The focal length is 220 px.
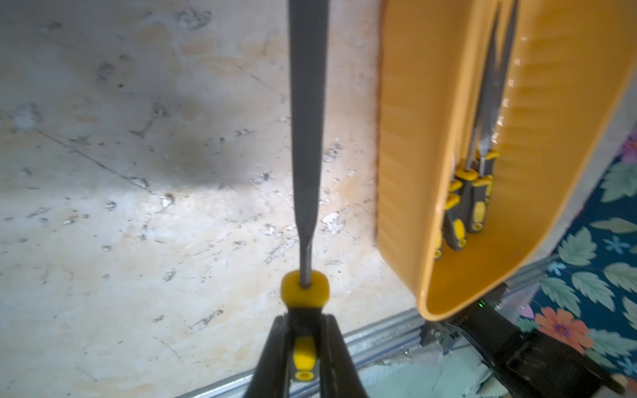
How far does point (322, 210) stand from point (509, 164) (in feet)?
0.60

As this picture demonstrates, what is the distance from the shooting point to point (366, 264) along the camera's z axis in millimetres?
223

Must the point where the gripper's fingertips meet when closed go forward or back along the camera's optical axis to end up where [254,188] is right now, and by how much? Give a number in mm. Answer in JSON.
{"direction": "forward", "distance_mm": 47}

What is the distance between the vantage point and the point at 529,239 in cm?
20.2

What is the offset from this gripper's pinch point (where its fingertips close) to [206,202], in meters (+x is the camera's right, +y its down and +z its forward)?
(-0.062, -0.049, 0.038)

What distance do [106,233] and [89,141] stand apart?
47 mm

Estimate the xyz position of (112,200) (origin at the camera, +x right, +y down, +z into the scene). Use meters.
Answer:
(-0.102, 0.000, 0.115)

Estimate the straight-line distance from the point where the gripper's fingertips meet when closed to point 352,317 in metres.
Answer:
0.18

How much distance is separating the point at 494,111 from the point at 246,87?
0.20 metres

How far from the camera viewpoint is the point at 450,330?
34.7 cm

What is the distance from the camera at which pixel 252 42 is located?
0.11 metres

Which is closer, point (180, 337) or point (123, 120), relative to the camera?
point (123, 120)

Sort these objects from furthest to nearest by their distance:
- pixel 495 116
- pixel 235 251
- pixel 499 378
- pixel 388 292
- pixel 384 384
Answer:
pixel 384 384, pixel 499 378, pixel 388 292, pixel 495 116, pixel 235 251

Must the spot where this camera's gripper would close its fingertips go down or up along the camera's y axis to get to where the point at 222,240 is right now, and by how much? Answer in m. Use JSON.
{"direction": "up", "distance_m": 0.025}

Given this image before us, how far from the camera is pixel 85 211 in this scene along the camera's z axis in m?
0.11

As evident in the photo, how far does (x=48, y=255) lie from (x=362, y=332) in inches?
11.32

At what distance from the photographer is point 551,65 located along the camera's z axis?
167 millimetres

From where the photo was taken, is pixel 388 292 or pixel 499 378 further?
pixel 499 378

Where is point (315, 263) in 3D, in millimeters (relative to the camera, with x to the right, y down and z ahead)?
(5, 52, 192)

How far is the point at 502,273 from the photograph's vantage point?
0.20m

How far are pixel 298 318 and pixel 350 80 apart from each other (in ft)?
0.42

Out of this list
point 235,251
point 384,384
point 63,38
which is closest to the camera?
point 63,38

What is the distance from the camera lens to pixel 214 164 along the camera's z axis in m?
0.13

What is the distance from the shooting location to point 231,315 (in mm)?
178

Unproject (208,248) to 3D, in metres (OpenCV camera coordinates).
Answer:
(-0.067, 0.030, 0.146)

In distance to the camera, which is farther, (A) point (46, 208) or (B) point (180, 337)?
(B) point (180, 337)

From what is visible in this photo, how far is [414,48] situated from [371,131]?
0.188 feet
